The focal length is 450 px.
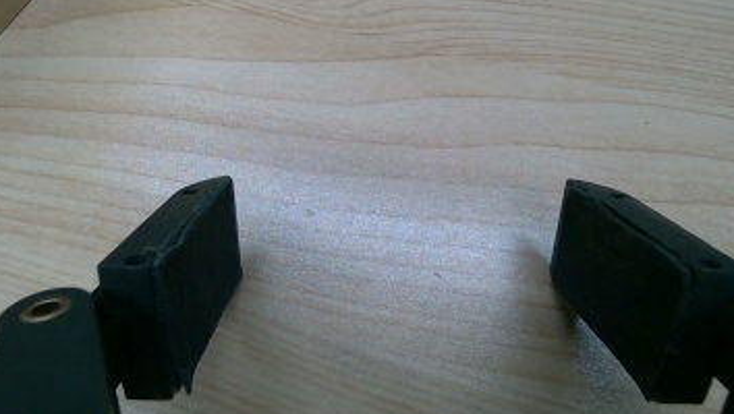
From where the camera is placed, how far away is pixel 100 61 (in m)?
0.131

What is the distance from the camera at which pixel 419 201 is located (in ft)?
0.371

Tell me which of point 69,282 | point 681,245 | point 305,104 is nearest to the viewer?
point 681,245

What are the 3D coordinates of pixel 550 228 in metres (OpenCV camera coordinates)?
(0.045, 0.005, 0.111)

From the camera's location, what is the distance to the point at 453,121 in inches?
4.89

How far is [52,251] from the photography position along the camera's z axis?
10.5cm

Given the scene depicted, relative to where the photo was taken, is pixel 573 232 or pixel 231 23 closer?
pixel 573 232

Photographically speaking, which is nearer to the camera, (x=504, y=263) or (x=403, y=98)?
(x=504, y=263)

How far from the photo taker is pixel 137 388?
2.50 inches

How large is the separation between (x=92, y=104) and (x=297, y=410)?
10.0 cm

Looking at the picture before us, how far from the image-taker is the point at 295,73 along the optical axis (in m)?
0.130

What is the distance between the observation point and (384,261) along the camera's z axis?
10.6 cm

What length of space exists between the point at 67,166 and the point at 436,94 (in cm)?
10.1

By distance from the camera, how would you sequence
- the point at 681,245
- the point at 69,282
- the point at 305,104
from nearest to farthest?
1. the point at 681,245
2. the point at 69,282
3. the point at 305,104

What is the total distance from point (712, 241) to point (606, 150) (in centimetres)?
3.3

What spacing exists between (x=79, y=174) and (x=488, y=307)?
106mm

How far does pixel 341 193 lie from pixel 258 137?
0.028 metres

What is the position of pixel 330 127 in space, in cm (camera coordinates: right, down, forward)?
(-1.0, -2.2, 12.2)

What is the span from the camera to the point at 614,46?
13.8cm

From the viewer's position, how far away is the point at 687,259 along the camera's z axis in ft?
0.208

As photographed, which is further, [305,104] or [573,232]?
[305,104]

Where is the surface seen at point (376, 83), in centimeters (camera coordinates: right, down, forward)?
(0.3, -3.6, 12.9)

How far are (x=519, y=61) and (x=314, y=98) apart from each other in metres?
0.063
